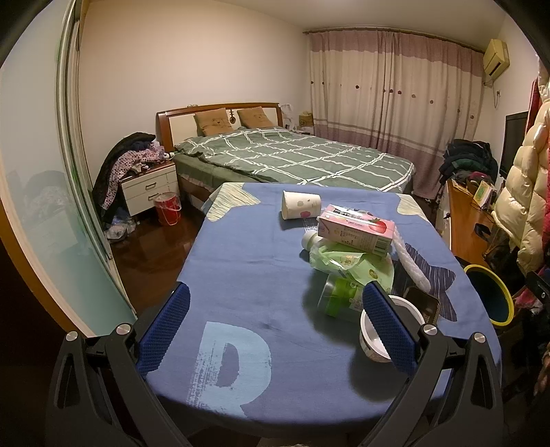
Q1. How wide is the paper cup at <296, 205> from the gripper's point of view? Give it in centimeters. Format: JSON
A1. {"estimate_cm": 5.8}

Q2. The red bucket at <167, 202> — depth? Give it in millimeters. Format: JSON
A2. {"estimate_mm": 1751}

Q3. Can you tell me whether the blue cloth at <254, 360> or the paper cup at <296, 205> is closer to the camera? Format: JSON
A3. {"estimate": "blue cloth"}

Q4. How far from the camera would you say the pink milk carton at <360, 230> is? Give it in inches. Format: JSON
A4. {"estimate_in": 11.8}

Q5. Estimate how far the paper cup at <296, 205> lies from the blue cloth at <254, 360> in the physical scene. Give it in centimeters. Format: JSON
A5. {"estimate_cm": 33.2}

